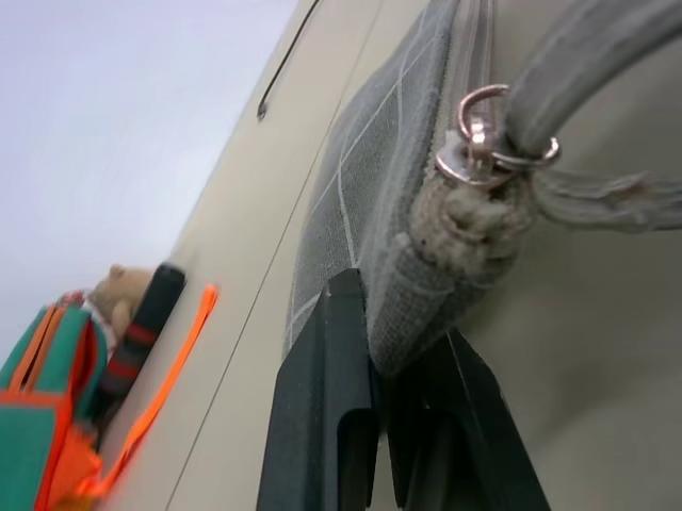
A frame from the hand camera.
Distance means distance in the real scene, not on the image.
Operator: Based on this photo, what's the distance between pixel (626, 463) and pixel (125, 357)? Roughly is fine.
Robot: ~46 centimeters
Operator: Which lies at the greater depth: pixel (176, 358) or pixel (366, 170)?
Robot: pixel (176, 358)
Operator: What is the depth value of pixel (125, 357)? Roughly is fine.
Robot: ~44 centimeters
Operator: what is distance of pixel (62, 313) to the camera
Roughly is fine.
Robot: ~42 centimeters
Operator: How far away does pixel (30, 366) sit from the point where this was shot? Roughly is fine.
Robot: ~37 centimeters
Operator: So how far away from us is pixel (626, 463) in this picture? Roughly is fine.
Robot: ~8 centimeters
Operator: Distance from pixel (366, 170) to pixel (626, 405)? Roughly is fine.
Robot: ~9 centimeters
